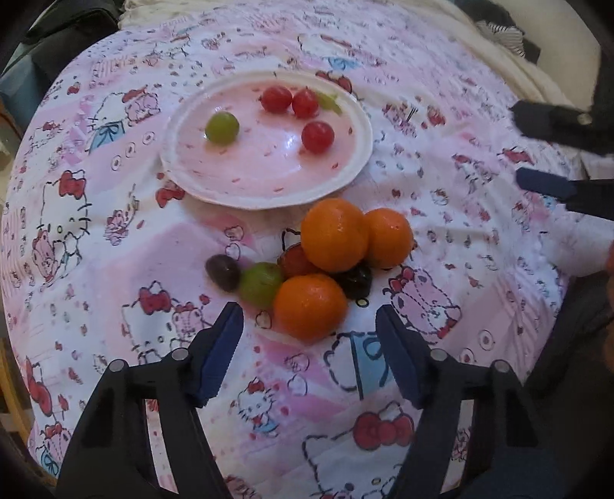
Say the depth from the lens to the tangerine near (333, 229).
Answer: 12.8 centimetres
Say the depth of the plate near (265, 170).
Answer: 19.8 centimetres
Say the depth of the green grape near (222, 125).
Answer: 18.8 centimetres
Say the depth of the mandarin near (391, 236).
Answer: 14.8 centimetres
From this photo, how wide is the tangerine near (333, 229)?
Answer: 4.0 centimetres
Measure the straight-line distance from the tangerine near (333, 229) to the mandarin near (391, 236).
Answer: 4.5 centimetres
